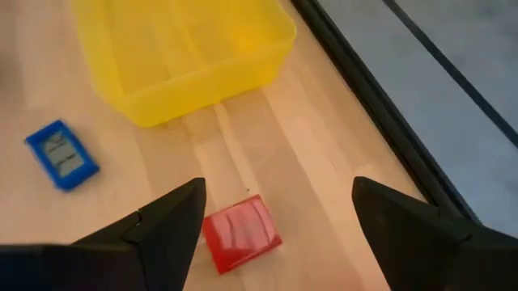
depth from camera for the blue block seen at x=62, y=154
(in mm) Around 240 mm.
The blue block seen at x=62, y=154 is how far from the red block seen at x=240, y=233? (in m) Around 0.180 m.
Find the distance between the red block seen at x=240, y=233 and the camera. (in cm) Around 20.8 cm.
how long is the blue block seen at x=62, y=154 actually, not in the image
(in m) Around 0.065 m.
